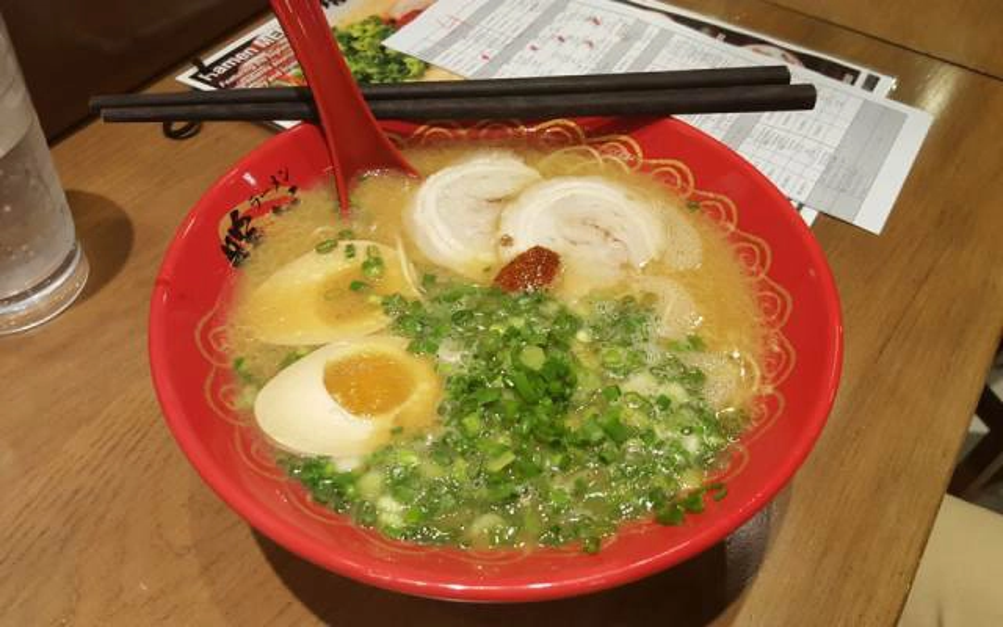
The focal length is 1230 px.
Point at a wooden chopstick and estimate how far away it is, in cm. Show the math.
Position in the image: (508, 104)
Edges: (101, 110), (815, 97)
Apparent span = sqrt((815 - 101)**2 + (110 - 97)**2) = 714 px
Real span ~ 24.3 cm
Distance from the camera = focal length * real span / apparent span = 1230 * 24.3 / 714 = 41.9 cm
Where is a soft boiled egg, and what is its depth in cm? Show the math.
Position in the image: (350, 398)
Edges: (257, 420), (439, 378)
Apparent span = sqrt((439 - 257)**2 + (420 - 378)**2) = 187 px
Real span ~ 5.5 cm
Distance from the camera = focal length * real span / apparent span = 1230 * 5.5 / 187 = 36.2 cm
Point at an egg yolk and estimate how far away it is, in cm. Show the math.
Position in the image: (369, 383)
Edges: (325, 380), (414, 384)
Apparent span = sqrt((414 - 325)**2 + (384 - 380)**2) = 89 px
Real span ~ 2.6 cm
Distance from the camera = focal length * real span / apparent span = 1230 * 2.6 / 89 = 35.9 cm
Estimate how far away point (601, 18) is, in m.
0.566
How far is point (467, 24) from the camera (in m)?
0.559
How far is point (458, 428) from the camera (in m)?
0.356
